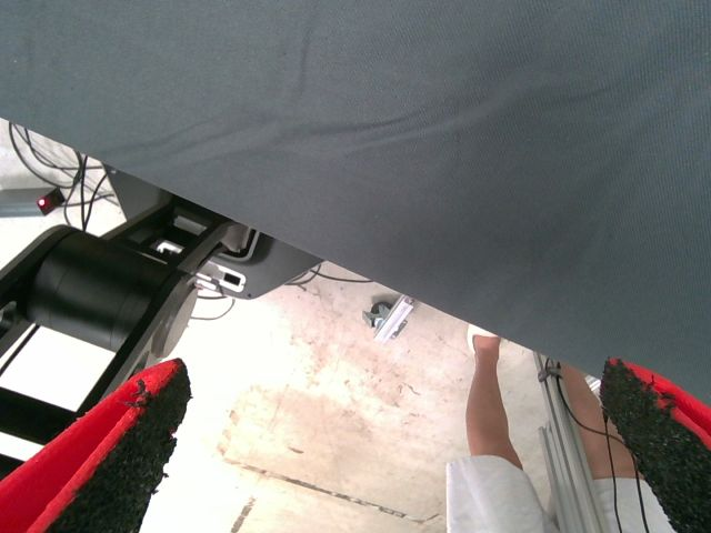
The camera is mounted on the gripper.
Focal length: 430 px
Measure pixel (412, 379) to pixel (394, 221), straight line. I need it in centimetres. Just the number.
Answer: 149.7
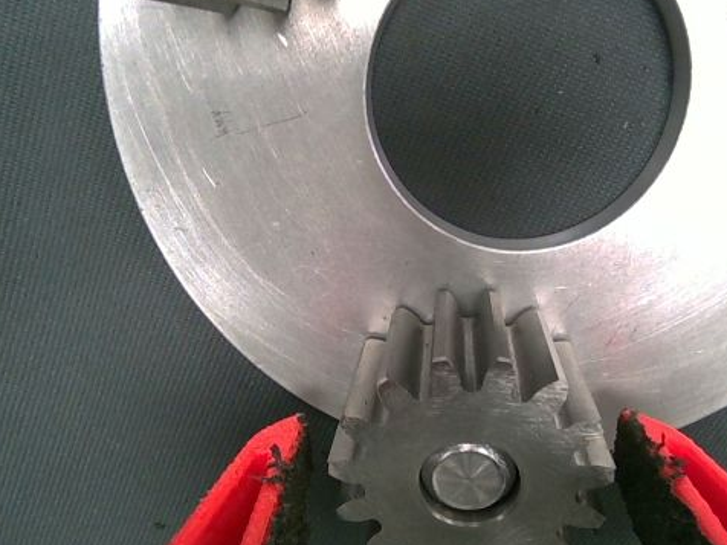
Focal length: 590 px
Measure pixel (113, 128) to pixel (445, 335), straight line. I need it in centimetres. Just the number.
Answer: 6.4
